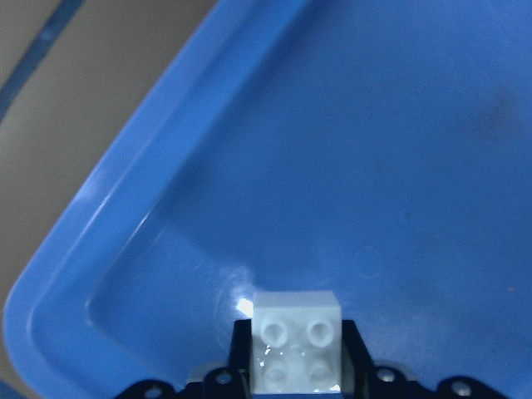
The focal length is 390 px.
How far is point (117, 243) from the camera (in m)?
0.195
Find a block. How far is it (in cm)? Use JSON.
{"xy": [297, 352], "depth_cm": 12.9}
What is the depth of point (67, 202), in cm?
20.7
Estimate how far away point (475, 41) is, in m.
0.191
